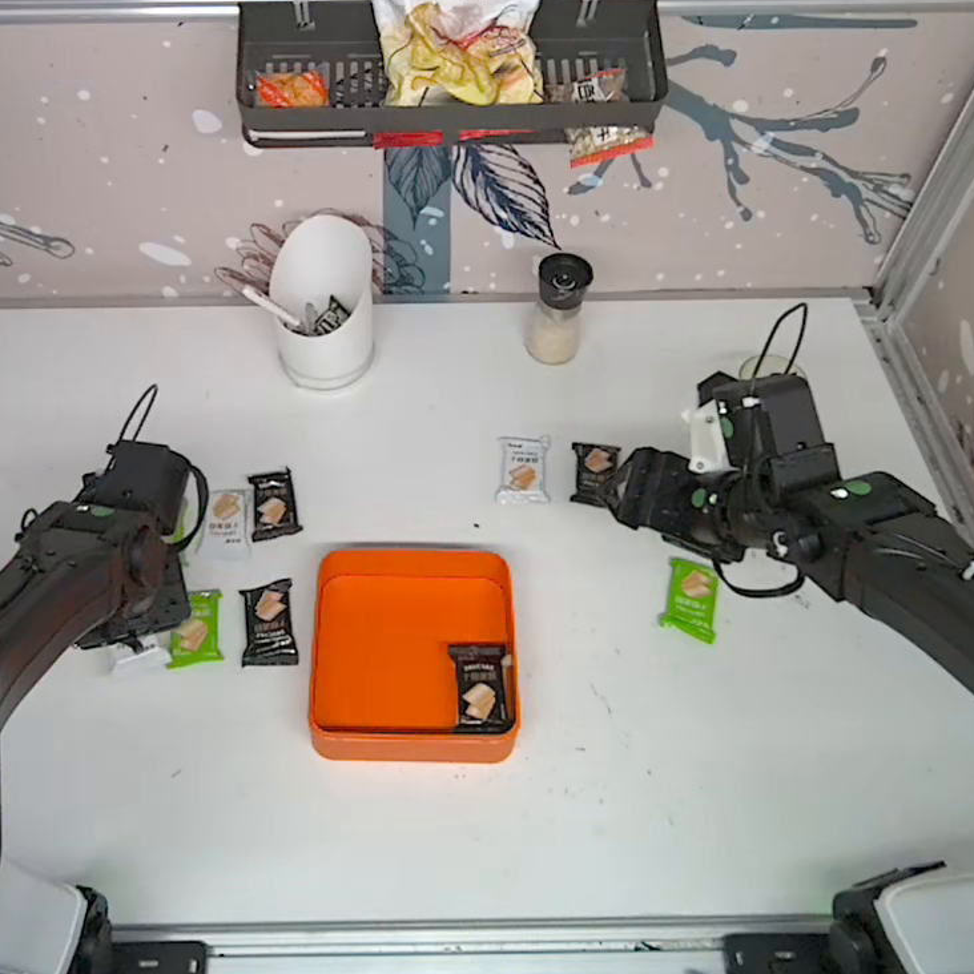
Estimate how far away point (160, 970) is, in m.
0.753
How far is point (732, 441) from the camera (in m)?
0.697
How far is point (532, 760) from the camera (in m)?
0.860
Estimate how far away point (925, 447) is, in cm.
110.3
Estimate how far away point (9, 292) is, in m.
1.253
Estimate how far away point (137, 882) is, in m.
0.803
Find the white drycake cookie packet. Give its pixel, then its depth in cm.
(526, 458), 105.4 cm
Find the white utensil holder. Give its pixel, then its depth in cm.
(322, 268), 108.6 cm
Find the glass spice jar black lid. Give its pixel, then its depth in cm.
(555, 330), 113.4 cm
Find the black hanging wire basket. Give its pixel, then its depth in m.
(308, 75), 0.918 m
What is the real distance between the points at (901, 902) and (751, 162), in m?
0.805
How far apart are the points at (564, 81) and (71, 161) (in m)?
0.573
